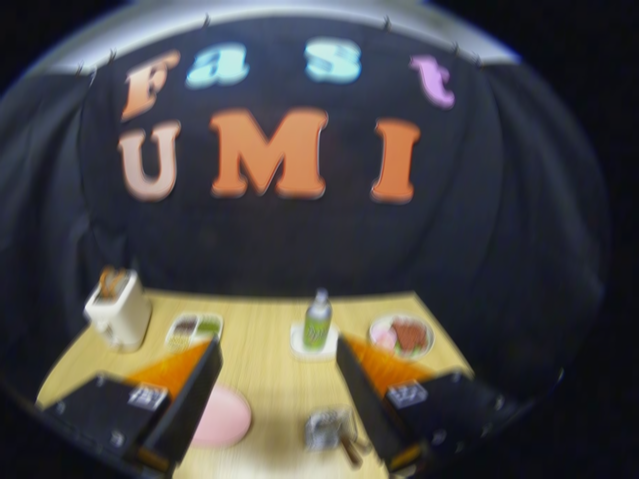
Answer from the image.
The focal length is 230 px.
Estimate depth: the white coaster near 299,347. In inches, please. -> 20.1 inches
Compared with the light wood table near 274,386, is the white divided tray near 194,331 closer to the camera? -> nope
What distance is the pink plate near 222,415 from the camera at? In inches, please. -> 10.8 inches
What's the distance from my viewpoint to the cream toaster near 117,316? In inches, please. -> 12.9 inches
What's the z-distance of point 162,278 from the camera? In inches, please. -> 29.5 inches
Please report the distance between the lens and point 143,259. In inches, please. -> 28.0 inches
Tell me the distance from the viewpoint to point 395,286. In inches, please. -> 32.6 inches
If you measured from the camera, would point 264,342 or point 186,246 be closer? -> point 264,342
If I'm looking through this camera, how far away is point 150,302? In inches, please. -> 22.6 inches
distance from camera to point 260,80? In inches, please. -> 19.4 inches
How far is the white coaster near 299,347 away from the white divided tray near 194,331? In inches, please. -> 10.9 inches
